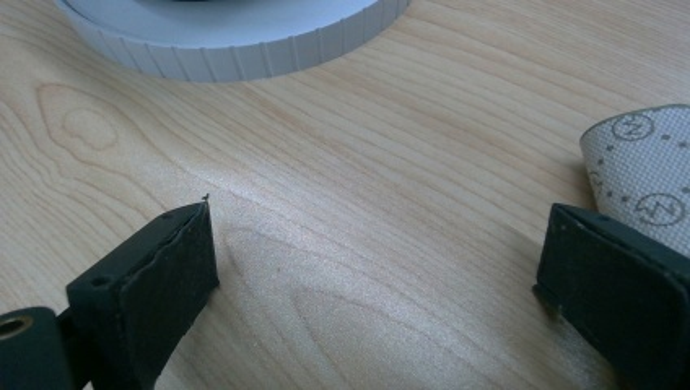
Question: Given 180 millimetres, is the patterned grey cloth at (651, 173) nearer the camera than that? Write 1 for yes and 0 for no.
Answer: 1

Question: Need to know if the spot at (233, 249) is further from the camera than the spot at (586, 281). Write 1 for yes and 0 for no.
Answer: 1

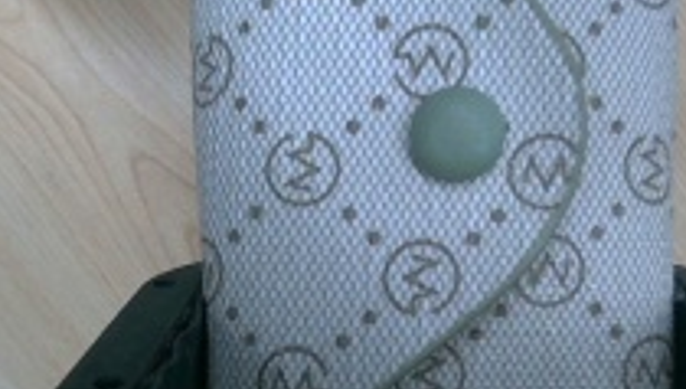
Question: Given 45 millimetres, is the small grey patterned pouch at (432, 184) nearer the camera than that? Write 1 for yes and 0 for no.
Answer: 0

